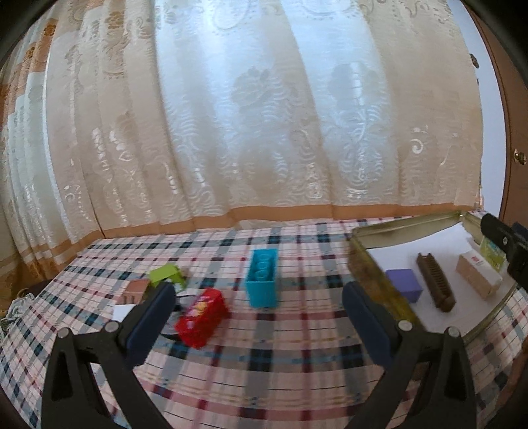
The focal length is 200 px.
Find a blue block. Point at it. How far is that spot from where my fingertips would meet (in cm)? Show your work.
Where the fingertips would meet: pixel (257, 278), depth ≈ 13.1 cm
Blue block: pixel (261, 277), depth ≈ 20.4 cm
Ahead = object depth - fingertip depth = 20.4 - 13.1 = 7.3 cm
Right of the fingertips ≈ 0.3 cm
Down from the fingertips ≈ 1.9 cm
Total distance = √(ahead² + right² + down²) = √(7.3² + 0.3² + 1.9²) = 7.5 cm
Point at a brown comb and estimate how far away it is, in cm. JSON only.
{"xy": [426, 265], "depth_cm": 18.8}
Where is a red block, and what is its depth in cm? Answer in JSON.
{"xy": [197, 325], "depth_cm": 16.5}
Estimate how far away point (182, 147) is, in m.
0.319
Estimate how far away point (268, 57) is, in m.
0.244
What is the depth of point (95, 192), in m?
0.390
